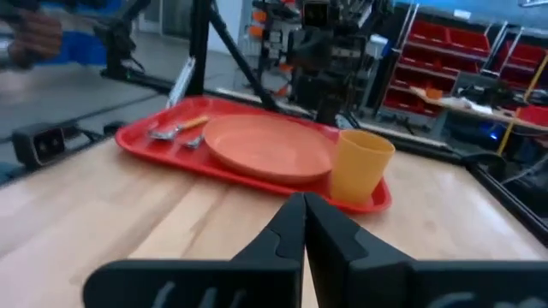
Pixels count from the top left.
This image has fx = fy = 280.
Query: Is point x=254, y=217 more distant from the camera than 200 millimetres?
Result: Yep.
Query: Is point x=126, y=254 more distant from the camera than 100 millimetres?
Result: Yep.
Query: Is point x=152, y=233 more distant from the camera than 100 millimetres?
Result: Yep.
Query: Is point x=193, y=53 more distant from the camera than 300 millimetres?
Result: Yep.
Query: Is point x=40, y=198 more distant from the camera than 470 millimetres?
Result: Nope.
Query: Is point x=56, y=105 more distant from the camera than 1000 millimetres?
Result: Yep.
